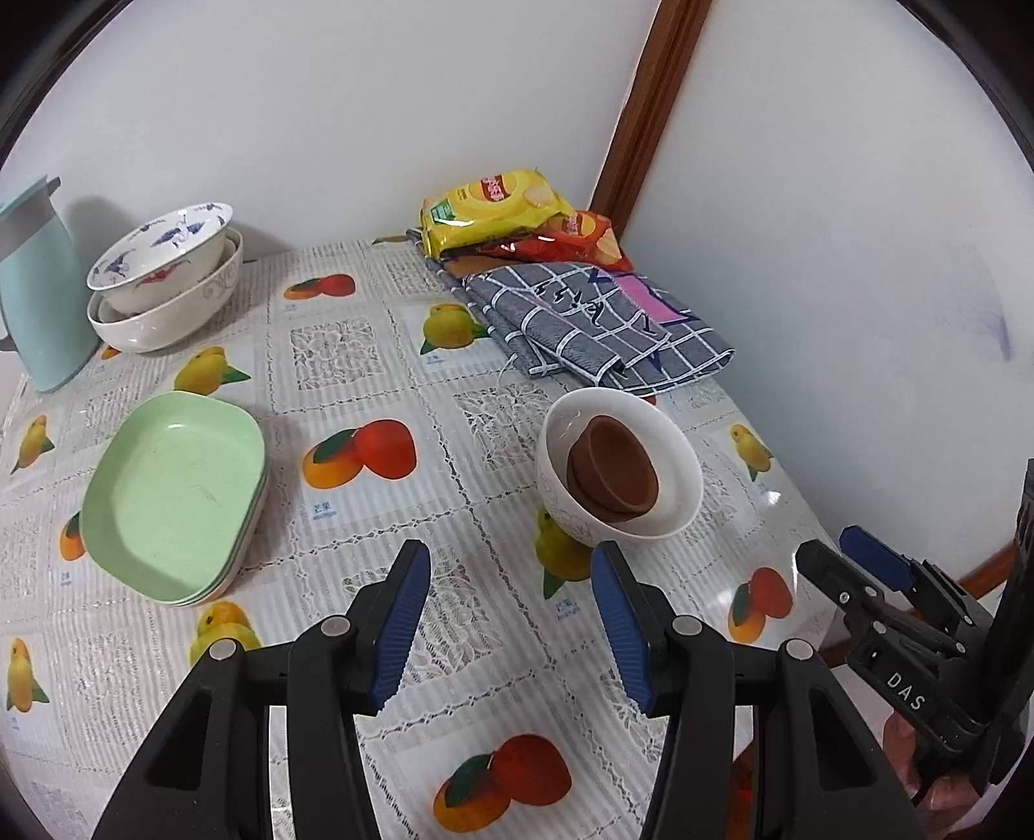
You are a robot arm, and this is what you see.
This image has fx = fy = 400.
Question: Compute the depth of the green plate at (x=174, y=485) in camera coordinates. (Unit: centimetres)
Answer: 20.3cm

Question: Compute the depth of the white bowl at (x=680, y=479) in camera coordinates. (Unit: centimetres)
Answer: 27.2cm

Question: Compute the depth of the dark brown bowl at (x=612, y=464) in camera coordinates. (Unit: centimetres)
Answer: 26.5cm

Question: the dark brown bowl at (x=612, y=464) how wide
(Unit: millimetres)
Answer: 68mm

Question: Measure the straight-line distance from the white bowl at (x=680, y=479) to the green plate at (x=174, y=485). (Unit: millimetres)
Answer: 365mm

